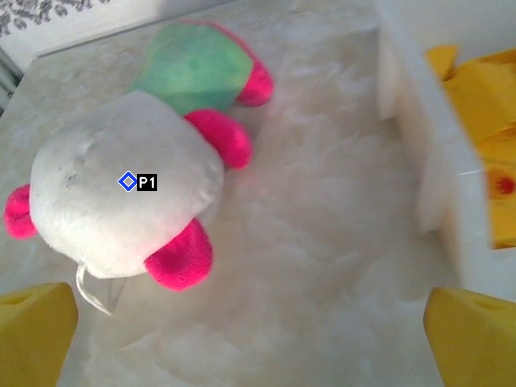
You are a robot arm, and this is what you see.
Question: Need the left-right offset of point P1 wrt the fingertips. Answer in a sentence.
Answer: Laterally, point P1 lies away from the gripper tips by 2.5 in left.

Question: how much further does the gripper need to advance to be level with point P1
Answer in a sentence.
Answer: The forward offset of point P1 from the gripper's fingertips along the gripper's pointing direction is 3.7 in.

